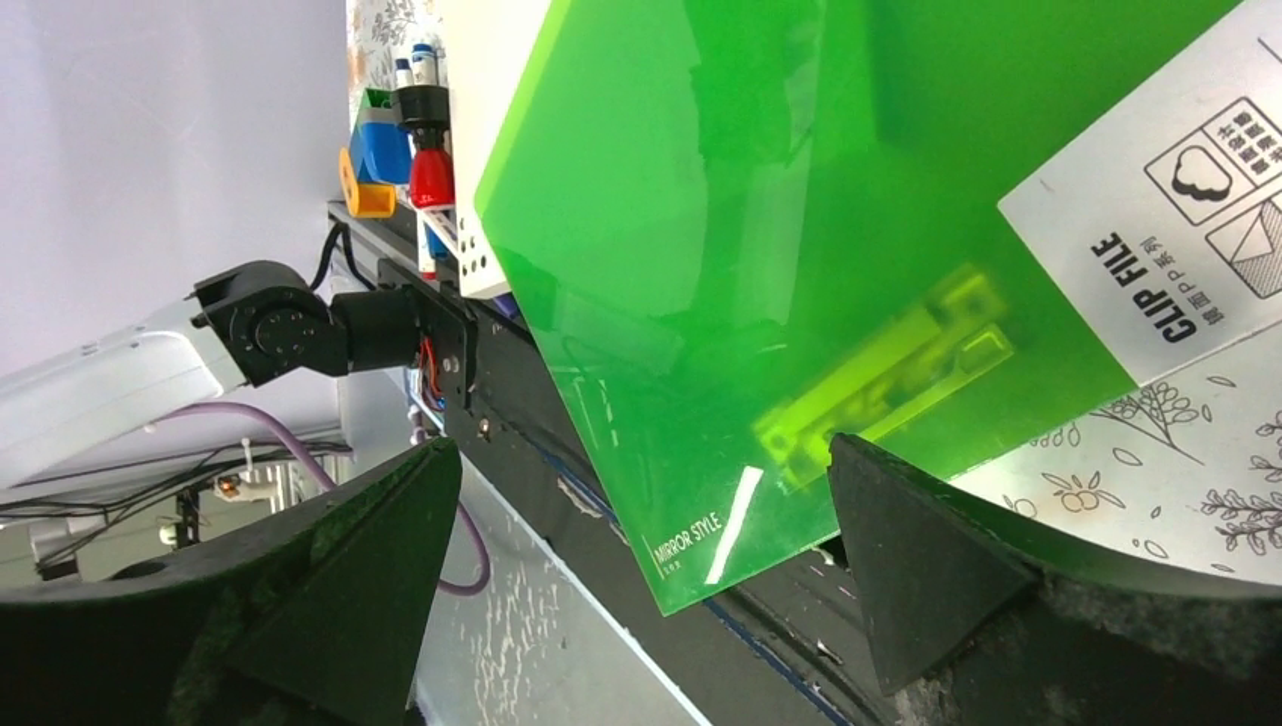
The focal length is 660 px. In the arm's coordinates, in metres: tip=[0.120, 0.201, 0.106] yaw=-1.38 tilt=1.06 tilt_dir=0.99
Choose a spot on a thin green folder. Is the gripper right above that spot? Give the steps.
Thin green folder: pixel (780, 286)
Spot straight below the gripper: (868, 390)
Offset right in the image ≈ -0.036 m
Offset up in the image ≈ 0.028 m
Image right, in the arm's axes = (cos(yaw), sin(yaw)) = (cos(-1.38), sin(-1.38)) = (0.190, -0.982)
Image up, in the arm's axes = (-sin(yaw), cos(yaw)) = (0.982, 0.190)
Move = offset right * image right + offset up * image up = -0.036 * (0.190, -0.982) + 0.028 * (0.982, 0.190) = (0.021, 0.041) m
Goal = tip + move = (0.120, 0.201) + (0.021, 0.041) = (0.141, 0.242) m
Length of the move = sqrt(0.021^2 + 0.041^2) = 0.046 m
Lined up (within 0.02 m)? 0.046 >= 0.02, so no
